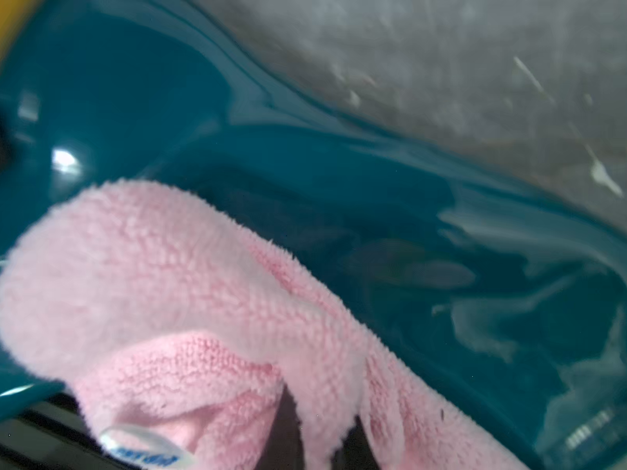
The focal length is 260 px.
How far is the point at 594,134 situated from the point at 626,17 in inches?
1.67

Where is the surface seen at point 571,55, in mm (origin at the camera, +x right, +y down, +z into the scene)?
(106, -68, 106)

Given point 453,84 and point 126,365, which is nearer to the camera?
point 126,365

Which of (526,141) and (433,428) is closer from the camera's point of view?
(433,428)

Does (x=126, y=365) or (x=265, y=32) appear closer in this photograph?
(x=126, y=365)

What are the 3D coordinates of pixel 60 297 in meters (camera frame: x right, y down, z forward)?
(-0.060, 0.014, 0.063)

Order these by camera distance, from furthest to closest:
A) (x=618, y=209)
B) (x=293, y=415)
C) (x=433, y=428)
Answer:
1. (x=618, y=209)
2. (x=433, y=428)
3. (x=293, y=415)

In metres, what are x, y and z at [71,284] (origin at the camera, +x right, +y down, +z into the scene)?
(-0.057, 0.011, 0.062)

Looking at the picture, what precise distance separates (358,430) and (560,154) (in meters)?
0.129

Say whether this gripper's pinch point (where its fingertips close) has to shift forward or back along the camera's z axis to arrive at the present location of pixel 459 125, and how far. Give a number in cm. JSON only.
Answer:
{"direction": "forward", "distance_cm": 1.9}

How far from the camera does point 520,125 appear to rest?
4.34 inches

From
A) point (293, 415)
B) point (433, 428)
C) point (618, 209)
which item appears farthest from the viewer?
point (618, 209)

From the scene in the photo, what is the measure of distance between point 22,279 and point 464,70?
16.1 centimetres

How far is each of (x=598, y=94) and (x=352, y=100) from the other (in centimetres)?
9.9

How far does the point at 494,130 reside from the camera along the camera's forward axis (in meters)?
0.112

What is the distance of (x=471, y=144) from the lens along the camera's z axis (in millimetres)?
113

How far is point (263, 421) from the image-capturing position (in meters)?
0.079

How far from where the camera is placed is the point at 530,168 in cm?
11.1

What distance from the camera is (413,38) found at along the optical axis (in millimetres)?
113

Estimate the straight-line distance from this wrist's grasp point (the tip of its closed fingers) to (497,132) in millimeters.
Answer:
118

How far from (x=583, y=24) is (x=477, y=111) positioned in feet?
0.161

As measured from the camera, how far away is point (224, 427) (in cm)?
7.9

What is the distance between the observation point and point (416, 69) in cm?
11.4

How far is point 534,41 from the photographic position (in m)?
0.107

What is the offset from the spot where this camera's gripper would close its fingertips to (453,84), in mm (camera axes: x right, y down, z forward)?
(55, -112, 18)

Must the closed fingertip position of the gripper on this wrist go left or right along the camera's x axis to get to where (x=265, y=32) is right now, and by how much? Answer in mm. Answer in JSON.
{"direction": "left", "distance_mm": 27}

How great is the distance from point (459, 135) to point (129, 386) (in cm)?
15.0
